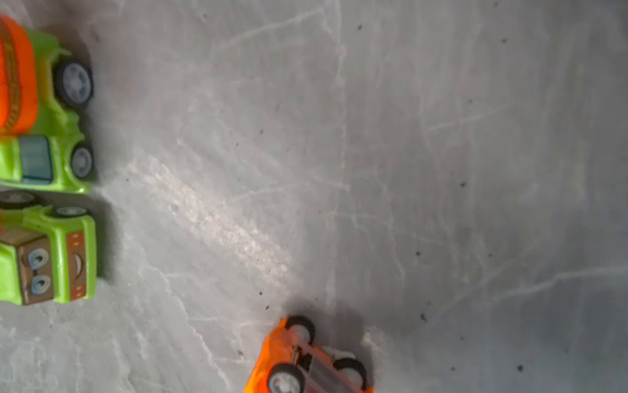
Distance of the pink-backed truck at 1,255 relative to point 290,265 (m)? That's roughly 0.088 m.
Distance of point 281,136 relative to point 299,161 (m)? That's roughly 0.009 m.
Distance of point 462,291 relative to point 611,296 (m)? That's roughly 0.041 m.
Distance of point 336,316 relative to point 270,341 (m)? That's roughly 0.025 m.
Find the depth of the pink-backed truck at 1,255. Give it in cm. Around 9.7 cm.
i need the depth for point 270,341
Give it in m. The camera is 0.106 m from point 270,341.
